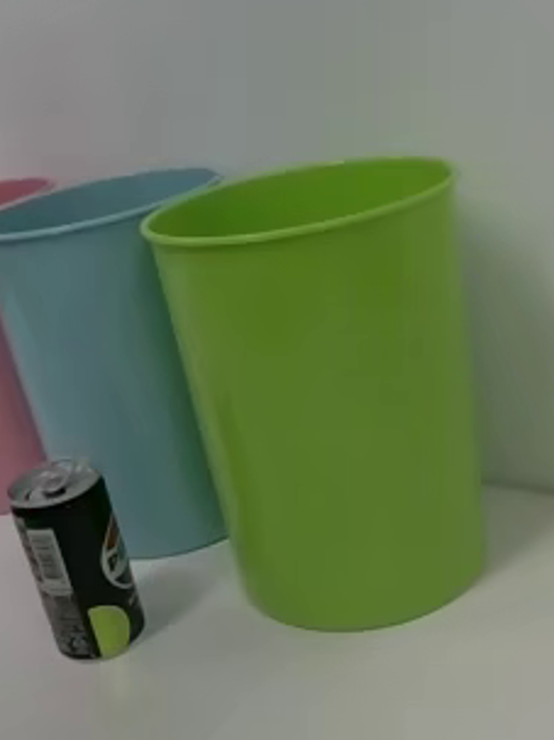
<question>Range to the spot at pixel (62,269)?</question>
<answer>548 mm.</answer>
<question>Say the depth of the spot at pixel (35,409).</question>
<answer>617 mm.</answer>
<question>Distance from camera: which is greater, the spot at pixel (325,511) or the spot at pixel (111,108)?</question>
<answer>The spot at pixel (111,108).</answer>
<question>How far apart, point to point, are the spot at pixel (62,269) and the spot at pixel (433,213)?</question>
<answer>217 mm.</answer>
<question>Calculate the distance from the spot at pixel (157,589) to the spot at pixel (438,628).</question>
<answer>181 mm.</answer>
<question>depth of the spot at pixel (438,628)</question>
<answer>498 mm.</answer>
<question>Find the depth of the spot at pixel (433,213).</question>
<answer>452 mm.</answer>
